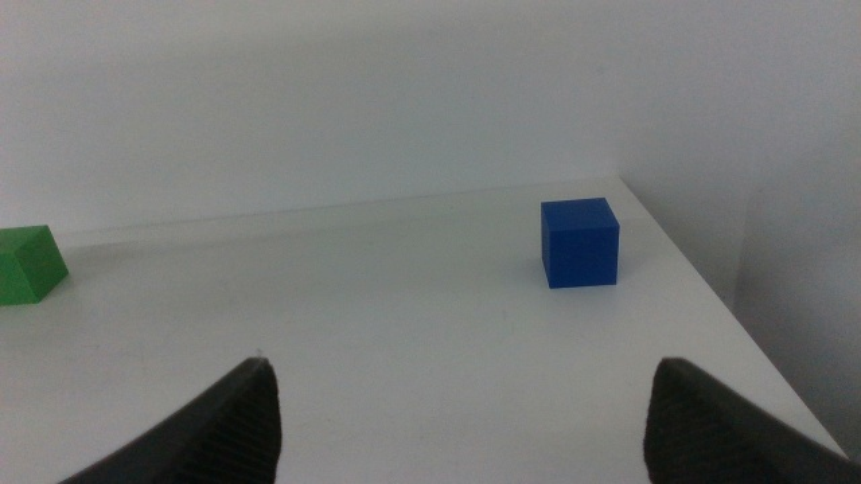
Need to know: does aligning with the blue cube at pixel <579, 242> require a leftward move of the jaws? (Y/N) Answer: N
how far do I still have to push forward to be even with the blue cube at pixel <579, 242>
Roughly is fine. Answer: 0.32 m
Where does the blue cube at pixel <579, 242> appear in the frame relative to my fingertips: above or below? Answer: above
